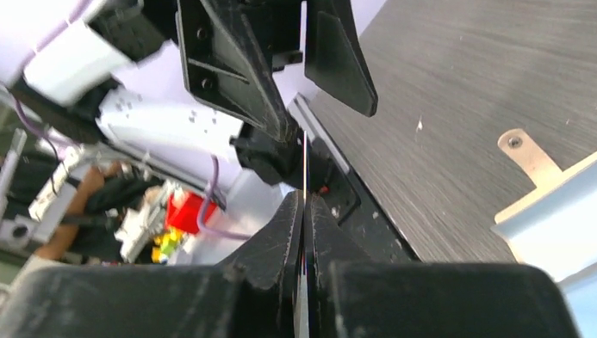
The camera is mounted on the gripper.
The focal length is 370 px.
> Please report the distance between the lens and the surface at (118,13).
30.1 centimetres or so.
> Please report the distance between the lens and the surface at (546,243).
25.9 centimetres or so.
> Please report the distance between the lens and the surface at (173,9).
30.7 centimetres or so.
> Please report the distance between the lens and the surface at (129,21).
30.0 centimetres or so.
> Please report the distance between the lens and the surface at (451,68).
44.2 centimetres or so.
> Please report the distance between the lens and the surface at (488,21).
42.7 centimetres or so.
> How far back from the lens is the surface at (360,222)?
Depth: 45.0 centimetres.
